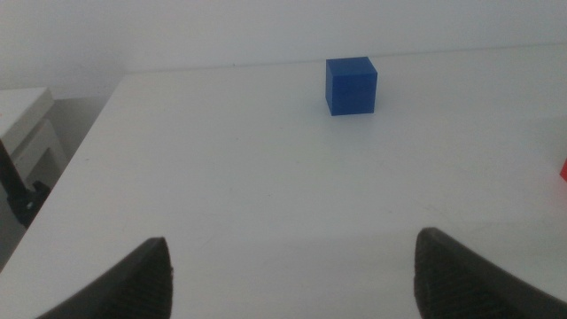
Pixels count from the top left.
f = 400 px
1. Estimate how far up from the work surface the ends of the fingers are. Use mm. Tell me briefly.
The tips are 140 mm up.
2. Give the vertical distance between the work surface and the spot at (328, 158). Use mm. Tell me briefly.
It's 0 mm up.
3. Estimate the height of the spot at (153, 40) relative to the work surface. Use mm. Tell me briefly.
It's 49 mm up.
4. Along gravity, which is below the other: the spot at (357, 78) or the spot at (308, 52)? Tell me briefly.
It's the spot at (308, 52).
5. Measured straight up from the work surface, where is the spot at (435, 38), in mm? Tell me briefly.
It's 20 mm up.
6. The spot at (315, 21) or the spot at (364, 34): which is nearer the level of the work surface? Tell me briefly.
It's the spot at (364, 34).
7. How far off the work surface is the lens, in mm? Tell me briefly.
The camera is at 234 mm.
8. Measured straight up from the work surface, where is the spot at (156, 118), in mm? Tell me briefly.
Its height is 0 mm.
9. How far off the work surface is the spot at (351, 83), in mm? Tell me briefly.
Its height is 45 mm.
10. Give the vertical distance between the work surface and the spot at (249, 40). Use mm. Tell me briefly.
It's 39 mm up.
